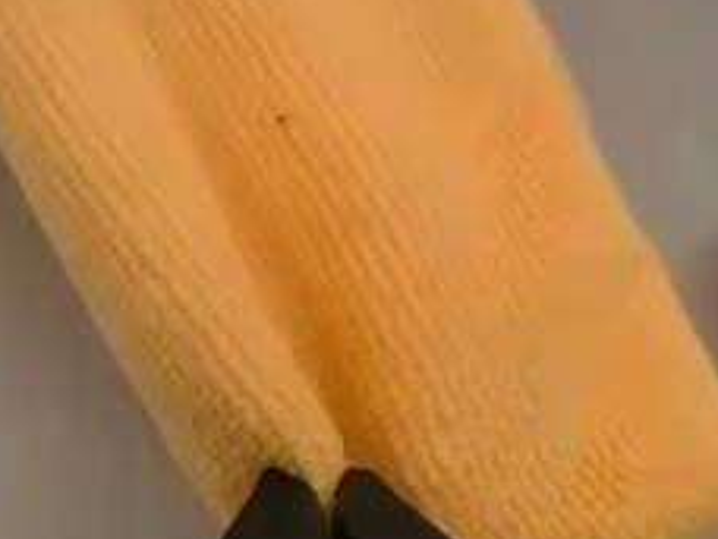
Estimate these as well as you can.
Q1. Does the surface at column 80, row 351 lie beyond 40 cm of the camera?
A1. no

Q2. Checking: how far is the surface at column 278, row 518 from the surface at column 1, row 319 in cm?
A2. About 9.1 cm apart.

Q3. Is the surface at column 354, row 455 nearer the camera than the surface at column 1, row 197, or is it the reverse?
A3. The surface at column 354, row 455 is nearer the lens.

Q4. Order the surface at column 373, row 512 and the surface at column 174, row 490 by distance to the camera: which is closest?
A4. That would be the surface at column 373, row 512.

Q5. What's the z-distance of the surface at column 1, row 319 from the camera in cm?
A5. Estimated at 16.2 cm.

Q6. Guess how far the surface at column 278, row 518 is from the lens. Answer in cm.
A6. Maybe 8.8 cm.

Q7. Let me check the distance from the surface at column 80, row 351 to the surface at column 174, row 490. Answer in cm.
A7. Looks like 2.7 cm.

Q8. distance the surface at column 354, row 455 and the surface at column 373, row 512
Answer in cm.
A8. About 2.5 cm, straight-line.

